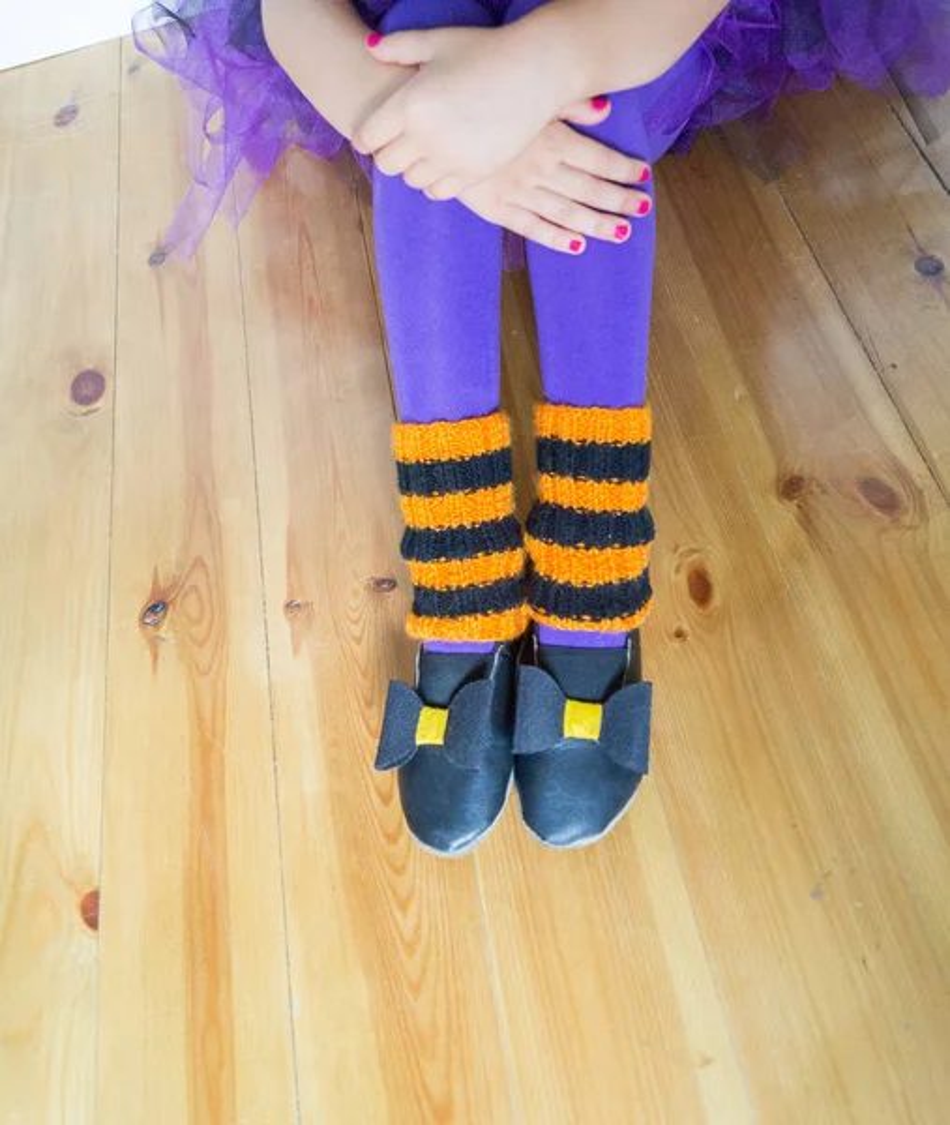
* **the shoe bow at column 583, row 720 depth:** 83.1 cm.
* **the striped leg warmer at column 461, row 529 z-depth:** 82.7 cm.
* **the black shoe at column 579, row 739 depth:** 83.1 cm.
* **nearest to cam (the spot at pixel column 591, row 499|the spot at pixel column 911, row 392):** The spot at pixel column 591, row 499.
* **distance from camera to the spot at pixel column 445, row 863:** 84.7 cm.
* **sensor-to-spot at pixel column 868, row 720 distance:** 85.7 cm.
